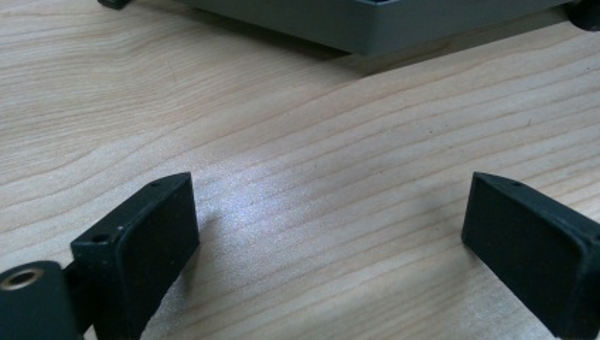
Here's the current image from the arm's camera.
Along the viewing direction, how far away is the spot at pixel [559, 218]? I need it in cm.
7.0
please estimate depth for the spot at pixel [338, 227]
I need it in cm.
13.7
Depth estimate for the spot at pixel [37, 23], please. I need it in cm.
19.2
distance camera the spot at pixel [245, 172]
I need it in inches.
5.9
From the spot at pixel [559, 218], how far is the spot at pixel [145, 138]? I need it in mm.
167
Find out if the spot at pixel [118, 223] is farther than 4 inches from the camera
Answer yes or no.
No
